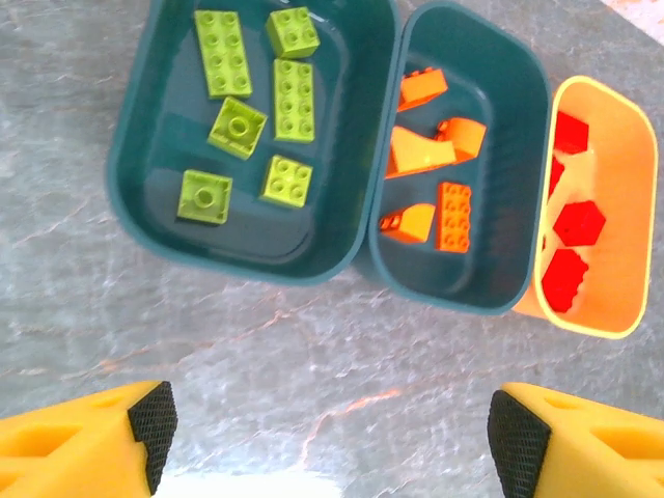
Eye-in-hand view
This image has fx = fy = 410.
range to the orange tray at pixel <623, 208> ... 17 inches.
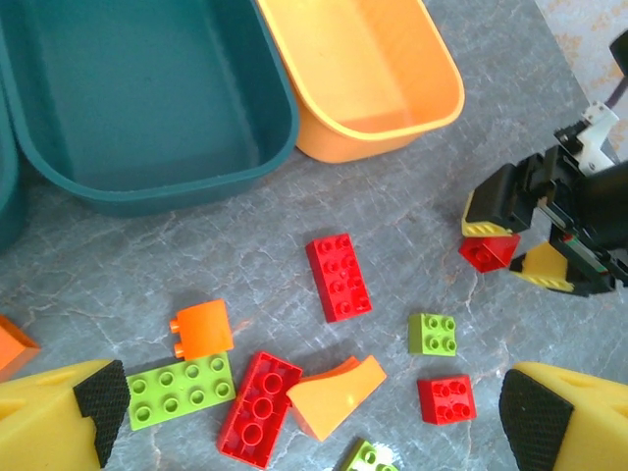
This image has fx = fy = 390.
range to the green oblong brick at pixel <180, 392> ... 9 inches.
